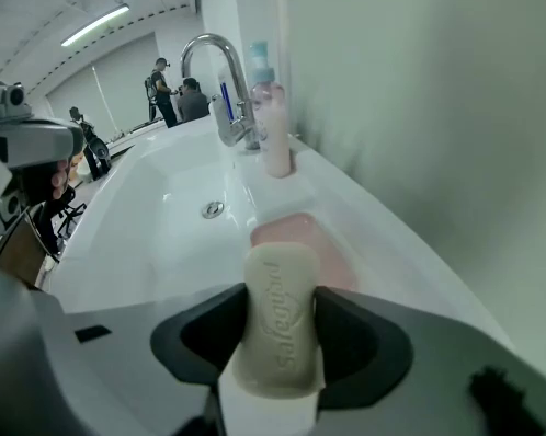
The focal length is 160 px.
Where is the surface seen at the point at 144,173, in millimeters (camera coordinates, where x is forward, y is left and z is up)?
(476, 443, 144)

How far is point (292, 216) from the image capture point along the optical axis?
0.664 feet

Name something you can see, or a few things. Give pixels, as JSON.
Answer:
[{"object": "pink dish", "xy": [313, 243]}]

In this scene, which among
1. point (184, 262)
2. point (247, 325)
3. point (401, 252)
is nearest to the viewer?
point (247, 325)

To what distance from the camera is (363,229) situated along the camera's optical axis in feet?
0.496

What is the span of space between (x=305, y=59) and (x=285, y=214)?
1.599ft

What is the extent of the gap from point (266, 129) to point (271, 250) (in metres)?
0.170

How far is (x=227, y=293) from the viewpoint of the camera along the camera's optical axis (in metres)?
0.088

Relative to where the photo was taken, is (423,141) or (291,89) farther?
(291,89)

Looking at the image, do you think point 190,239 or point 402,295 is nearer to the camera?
point 402,295

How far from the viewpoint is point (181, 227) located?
415 millimetres

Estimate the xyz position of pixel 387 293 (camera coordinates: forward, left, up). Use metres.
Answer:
(0.121, -0.099, -0.068)

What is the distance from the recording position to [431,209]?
0.231 meters

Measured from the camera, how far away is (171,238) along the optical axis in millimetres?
392

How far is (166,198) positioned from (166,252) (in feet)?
0.733

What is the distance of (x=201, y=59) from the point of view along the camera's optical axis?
6.757ft

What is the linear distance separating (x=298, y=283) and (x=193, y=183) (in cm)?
55.6

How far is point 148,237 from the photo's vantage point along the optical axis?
14.91 inches
